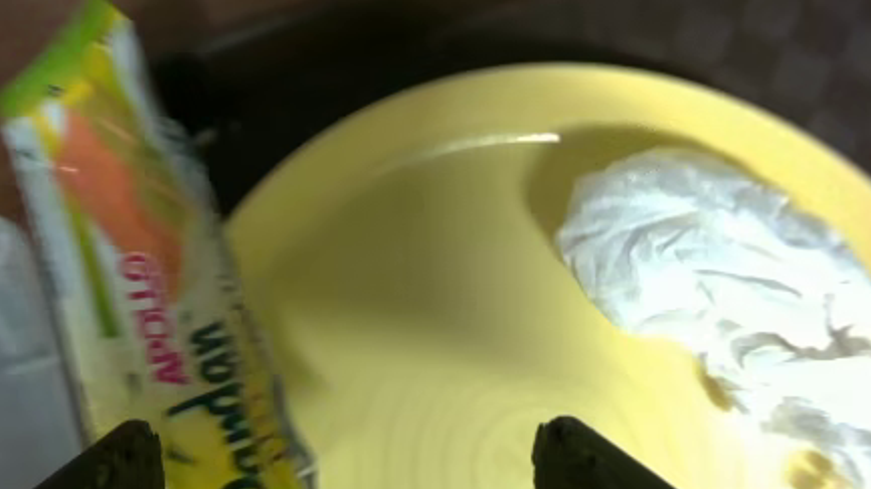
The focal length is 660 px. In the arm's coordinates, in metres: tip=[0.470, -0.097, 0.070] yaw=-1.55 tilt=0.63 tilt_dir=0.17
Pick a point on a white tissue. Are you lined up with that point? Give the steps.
White tissue: at (707, 264)
Where the gripper would land if it went straight down: (369, 403)
Offset right in the image ≈ 0.077 m
Offset up in the image ≈ 0.033 m
Image right, in the arm's axes = (cos(yaw), sin(yaw)) = (cos(-1.55), sin(-1.55)) = (0.021, -1.000)
Image up, in the arm's axes = (-sin(yaw), cos(yaw)) = (1.000, 0.021)
Move = offset right × image right + offset up × image up = 0.077 × (0.021, -1.000) + 0.033 × (1.000, 0.021) = (0.035, -0.076) m
Target = tip + move = (0.470, -0.097) + (0.035, -0.076) = (0.505, -0.173) m
Length of the move = √(0.035² + (-0.076)²) = 0.084 m
Lined up (within 0.02 m)? 0.084 ≥ 0.02, so no
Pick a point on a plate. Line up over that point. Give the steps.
Plate: at (447, 343)
Where the gripper would land if it went straight down: (369, 403)
Offset right in the image ≈ 0.020 m
Offset up in the image ≈ 0.016 m
Image right, in the arm's axes = (cos(yaw), sin(yaw)) = (cos(-1.55), sin(-1.55)) = (0.021, -1.000)
Image up, in the arm's axes = (-sin(yaw), cos(yaw)) = (1.000, 0.021)
Move = offset right × image right + offset up × image up = 0.020 × (0.021, -1.000) + 0.016 × (1.000, 0.021) = (0.016, -0.020) m
Target = tip + move = (0.470, -0.097) + (0.016, -0.020) = (0.486, -0.117) m
Length of the move = √(0.016² + (-0.020)²) = 0.026 m
Lined up before the move (within 0.02 m)? 0.026 ≥ 0.02, so no
